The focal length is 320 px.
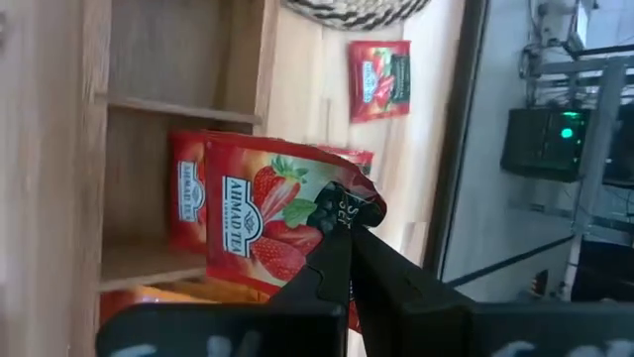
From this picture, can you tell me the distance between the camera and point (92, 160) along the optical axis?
122 millimetres

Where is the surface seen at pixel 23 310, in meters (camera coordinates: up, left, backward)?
(-0.062, 0.142, -0.154)

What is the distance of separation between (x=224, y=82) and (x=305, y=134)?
73 mm

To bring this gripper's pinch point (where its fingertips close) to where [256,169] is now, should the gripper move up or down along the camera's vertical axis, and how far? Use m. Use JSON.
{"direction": "up", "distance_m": 0.023}

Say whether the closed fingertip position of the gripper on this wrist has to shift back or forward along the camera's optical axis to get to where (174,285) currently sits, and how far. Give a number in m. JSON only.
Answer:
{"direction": "forward", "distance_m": 0.044}

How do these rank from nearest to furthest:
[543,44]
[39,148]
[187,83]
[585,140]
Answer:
1. [39,148]
2. [187,83]
3. [585,140]
4. [543,44]

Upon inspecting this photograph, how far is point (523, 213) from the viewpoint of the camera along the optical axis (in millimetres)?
2974

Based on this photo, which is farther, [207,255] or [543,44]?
[543,44]

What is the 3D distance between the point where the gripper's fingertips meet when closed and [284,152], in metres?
0.04

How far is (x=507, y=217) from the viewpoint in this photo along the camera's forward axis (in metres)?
2.79

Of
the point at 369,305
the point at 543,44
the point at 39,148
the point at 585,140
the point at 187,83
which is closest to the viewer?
the point at 369,305

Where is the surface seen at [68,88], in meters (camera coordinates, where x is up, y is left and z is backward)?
(0.044, 0.118, -0.150)

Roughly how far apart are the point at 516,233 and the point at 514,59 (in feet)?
5.16

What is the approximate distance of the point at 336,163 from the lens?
0.370 ft

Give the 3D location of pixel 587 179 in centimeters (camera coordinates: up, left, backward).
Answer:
(1.1, -196.9, -232.8)

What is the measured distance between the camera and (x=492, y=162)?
2428 mm

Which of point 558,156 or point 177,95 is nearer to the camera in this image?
point 177,95

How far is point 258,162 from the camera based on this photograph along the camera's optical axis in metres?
0.13

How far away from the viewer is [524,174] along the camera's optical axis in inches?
99.61

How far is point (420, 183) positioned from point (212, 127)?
245 millimetres

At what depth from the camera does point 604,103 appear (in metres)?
2.16

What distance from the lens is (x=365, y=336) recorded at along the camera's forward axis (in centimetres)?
8.5

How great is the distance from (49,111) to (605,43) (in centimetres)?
358.4

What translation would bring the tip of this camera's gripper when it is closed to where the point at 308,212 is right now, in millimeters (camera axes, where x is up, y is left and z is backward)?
(7, 14, -8)

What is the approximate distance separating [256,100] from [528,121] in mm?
2791

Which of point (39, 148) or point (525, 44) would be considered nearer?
point (39, 148)

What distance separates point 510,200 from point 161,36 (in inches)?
122.93
